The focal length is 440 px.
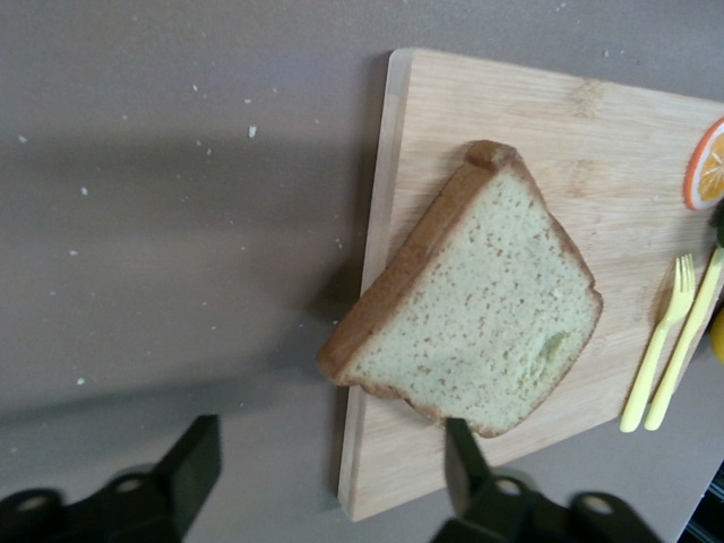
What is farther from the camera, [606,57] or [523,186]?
[606,57]

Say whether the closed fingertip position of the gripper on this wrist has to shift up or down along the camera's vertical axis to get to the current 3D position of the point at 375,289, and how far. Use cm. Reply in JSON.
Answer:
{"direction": "up", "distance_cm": 5.3}

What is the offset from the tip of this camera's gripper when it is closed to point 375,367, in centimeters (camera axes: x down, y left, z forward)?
(-2.2, -1.5, 1.5)

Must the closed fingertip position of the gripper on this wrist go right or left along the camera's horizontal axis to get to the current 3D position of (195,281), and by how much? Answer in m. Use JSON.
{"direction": "left", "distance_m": 0.053}

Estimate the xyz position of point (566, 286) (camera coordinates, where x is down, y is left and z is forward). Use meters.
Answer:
(0.007, -0.101, 0.218)

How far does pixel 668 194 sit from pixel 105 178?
11.47 inches

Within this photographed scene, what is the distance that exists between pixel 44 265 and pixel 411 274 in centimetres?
12.5

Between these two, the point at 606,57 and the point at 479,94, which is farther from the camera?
the point at 606,57

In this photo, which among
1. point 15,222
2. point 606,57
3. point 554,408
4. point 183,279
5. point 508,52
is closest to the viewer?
point 15,222

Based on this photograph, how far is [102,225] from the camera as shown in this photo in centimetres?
14.3

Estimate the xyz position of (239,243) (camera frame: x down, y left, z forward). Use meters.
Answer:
(-0.011, 0.048, 0.167)

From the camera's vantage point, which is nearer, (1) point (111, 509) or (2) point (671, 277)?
(1) point (111, 509)

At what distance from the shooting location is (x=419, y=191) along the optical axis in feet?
0.582

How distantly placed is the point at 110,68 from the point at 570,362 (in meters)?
0.254

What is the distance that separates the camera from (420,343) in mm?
185

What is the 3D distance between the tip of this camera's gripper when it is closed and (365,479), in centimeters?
8.3

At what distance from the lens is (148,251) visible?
152mm

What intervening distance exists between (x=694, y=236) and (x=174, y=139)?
323 mm

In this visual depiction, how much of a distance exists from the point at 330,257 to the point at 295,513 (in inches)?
5.91

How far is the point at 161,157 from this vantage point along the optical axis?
143 mm

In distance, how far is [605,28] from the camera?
209 millimetres

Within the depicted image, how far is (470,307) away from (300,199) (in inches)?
3.37

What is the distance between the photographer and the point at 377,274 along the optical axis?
0.189 metres

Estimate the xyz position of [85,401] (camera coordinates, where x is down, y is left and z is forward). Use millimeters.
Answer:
(48, 104, 162)

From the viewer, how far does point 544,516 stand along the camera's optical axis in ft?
0.339

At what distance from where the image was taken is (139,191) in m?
0.144

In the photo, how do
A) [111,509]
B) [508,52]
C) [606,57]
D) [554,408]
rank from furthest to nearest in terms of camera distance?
[554,408] → [606,57] → [508,52] → [111,509]
